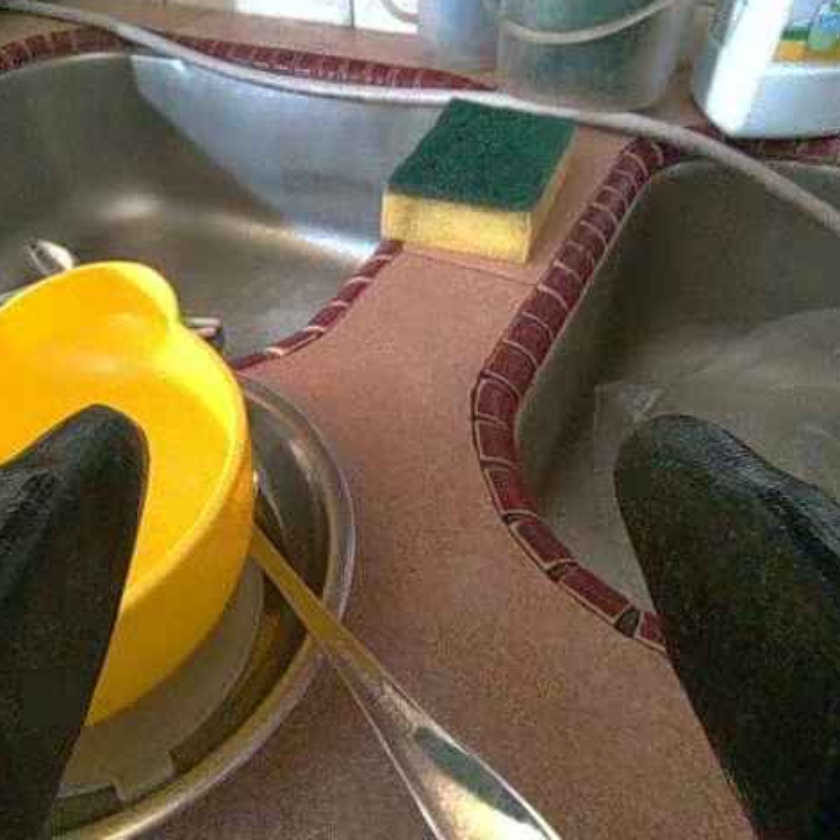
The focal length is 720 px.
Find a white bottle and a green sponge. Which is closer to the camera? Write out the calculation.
White bottle: at (794, 63), depth ≈ 34.1 cm
Green sponge: at (477, 184), depth ≈ 30.4 cm
Comparison: 30.4 < 34.1
Answer: green sponge
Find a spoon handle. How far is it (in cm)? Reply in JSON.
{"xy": [466, 799], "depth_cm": 12.4}
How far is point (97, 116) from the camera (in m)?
0.584
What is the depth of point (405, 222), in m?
0.314
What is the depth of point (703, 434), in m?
0.088
